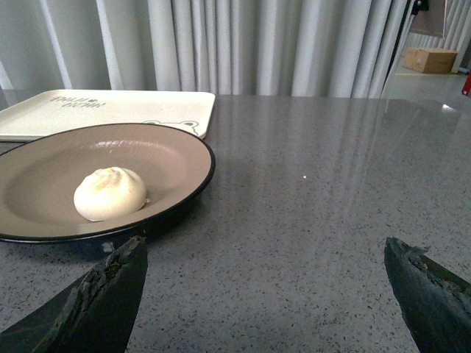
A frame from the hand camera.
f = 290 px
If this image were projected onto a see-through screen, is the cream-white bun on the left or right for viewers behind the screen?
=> right
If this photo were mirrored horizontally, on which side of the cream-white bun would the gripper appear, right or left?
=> left
